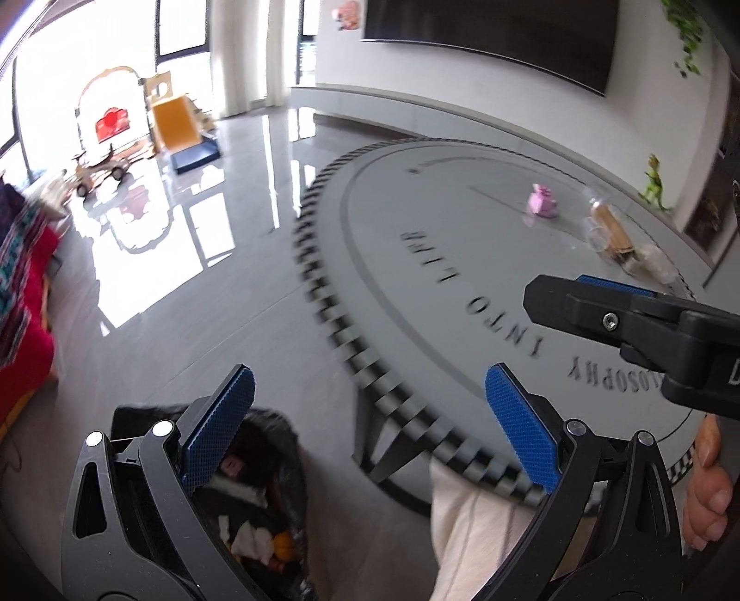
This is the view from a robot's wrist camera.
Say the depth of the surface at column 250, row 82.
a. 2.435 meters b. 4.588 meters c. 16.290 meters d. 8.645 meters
a. 2.435 meters
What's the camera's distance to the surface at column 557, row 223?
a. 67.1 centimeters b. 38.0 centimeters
b. 38.0 centimeters
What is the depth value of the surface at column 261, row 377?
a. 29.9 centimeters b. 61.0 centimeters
b. 61.0 centimeters
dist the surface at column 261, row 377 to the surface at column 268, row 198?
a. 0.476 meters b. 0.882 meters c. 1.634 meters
b. 0.882 meters
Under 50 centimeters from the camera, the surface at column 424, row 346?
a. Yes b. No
a. Yes
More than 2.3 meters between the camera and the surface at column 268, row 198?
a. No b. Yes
a. No
